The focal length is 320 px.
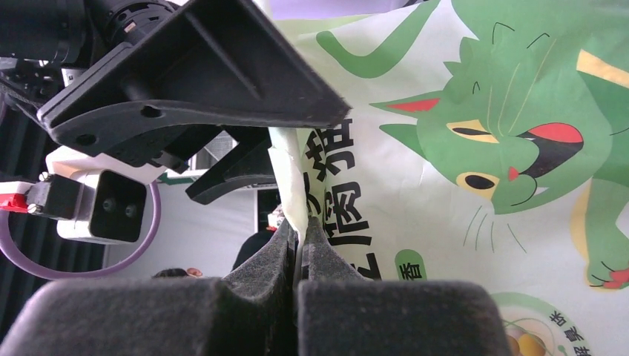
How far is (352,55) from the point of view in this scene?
0.687 feet

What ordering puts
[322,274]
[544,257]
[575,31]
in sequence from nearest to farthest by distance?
[322,274] < [544,257] < [575,31]

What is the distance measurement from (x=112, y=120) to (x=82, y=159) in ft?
0.263

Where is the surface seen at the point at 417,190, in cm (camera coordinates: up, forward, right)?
(-0.6, 18.8, 5.9)

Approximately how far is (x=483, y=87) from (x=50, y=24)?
246 mm

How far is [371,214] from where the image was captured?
0.604 ft

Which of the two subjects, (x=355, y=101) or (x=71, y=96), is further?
(x=355, y=101)

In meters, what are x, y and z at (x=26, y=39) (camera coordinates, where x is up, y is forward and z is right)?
(0.072, 0.164, -0.149)

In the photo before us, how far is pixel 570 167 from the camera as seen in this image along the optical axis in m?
0.180

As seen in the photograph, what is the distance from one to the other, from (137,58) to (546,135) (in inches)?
8.55

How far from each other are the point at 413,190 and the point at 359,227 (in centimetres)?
3.9

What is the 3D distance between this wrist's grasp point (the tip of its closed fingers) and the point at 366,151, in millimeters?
71

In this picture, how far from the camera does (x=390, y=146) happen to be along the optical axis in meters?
0.200

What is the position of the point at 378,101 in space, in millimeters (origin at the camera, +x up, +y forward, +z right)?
(51, 208, 40)

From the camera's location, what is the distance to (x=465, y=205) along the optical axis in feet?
0.601

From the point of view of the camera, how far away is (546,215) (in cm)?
17.7

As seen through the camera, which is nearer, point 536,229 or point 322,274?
point 322,274

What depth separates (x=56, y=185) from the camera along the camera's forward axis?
0.597 ft

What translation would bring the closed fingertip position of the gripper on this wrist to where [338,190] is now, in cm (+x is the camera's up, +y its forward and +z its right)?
(1.3, 3.9, 1.8)

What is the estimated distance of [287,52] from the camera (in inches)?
5.14

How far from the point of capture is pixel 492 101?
197 millimetres

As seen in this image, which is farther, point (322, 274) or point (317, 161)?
point (317, 161)

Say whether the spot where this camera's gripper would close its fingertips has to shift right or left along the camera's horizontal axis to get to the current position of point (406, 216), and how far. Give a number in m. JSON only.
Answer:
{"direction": "right", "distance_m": 0.056}

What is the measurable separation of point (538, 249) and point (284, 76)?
0.532 feet

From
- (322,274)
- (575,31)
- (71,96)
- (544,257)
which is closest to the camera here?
(322,274)

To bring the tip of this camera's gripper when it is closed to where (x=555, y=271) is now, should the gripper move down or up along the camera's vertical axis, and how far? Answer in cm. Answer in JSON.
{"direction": "down", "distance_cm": 3.0}

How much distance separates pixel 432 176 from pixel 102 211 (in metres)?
0.197
